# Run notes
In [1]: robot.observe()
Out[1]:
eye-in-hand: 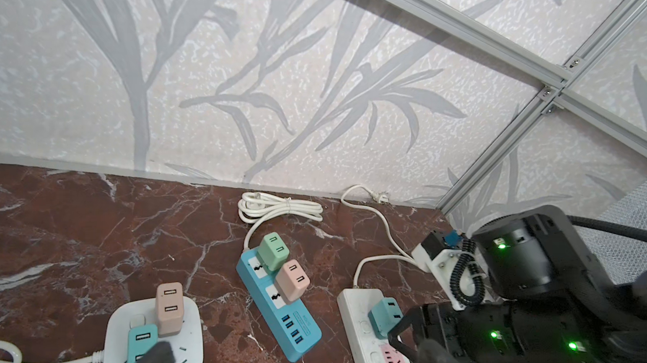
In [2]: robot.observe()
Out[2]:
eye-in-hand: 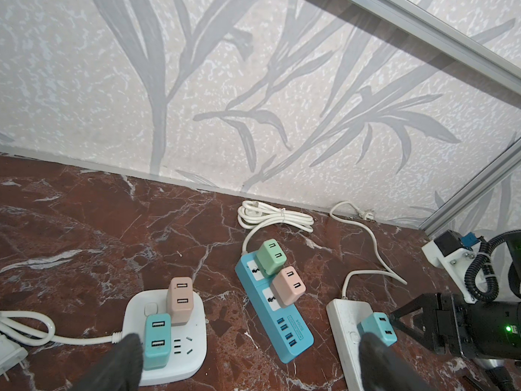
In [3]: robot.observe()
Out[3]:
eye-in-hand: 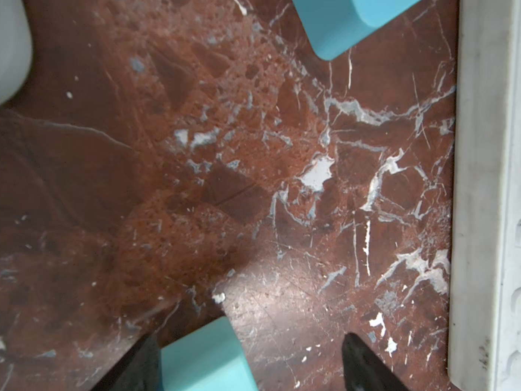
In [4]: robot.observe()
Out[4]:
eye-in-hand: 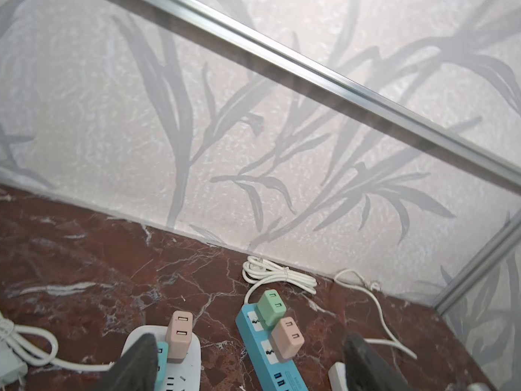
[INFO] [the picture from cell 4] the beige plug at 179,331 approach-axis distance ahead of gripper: 15.0 cm
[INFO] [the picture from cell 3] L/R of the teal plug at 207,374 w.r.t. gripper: Left
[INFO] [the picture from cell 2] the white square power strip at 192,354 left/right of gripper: Left
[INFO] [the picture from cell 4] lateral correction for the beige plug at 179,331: Left
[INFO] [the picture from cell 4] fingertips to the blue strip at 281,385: 31.6 cm
